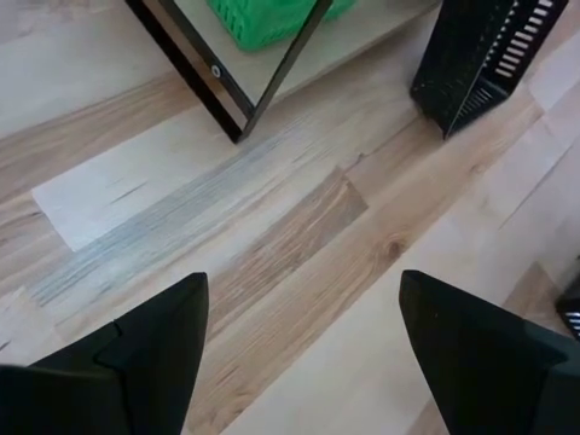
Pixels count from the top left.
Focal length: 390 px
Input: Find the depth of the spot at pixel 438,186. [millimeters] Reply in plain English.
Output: Its depth is about 341 mm.
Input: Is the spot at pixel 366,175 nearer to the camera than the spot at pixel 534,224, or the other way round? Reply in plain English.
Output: The spot at pixel 366,175, I think.
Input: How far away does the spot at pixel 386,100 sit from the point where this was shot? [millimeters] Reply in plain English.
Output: Its depth is about 344 mm.
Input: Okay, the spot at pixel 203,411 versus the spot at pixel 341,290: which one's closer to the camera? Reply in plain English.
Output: The spot at pixel 203,411, I think.
